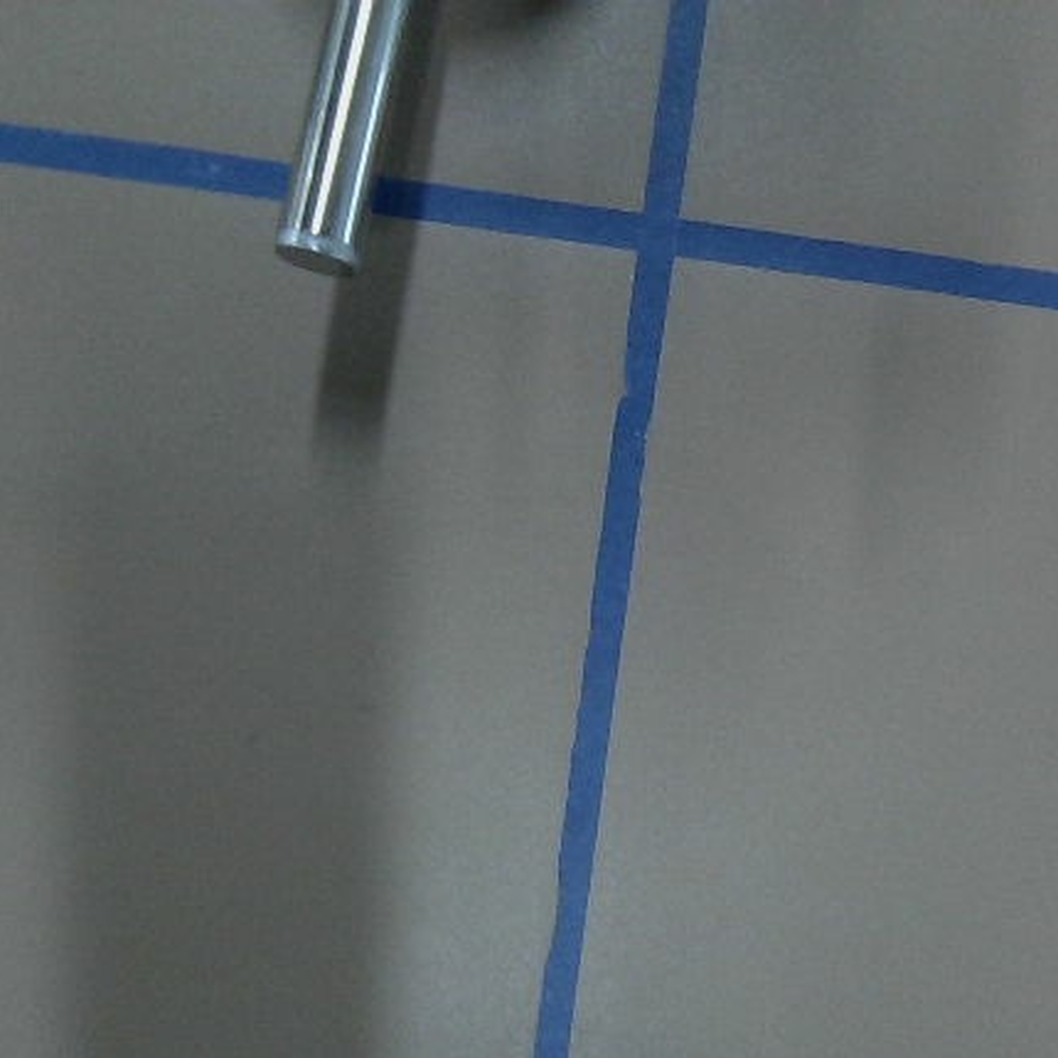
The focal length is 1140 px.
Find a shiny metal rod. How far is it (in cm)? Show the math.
Position in the image: (328, 195)
Edges: (309, 125), (377, 139)
Size in pixels = sqrt((377 - 309)^2 + (139 - 125)^2) = 69 px
True size: about 1.5 cm
Distance = focal length * true size / size in pixels = 1140 * 1.5 / 69 = 24.8 cm
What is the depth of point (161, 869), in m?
0.32
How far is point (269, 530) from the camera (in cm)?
31.0
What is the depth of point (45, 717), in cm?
31.1
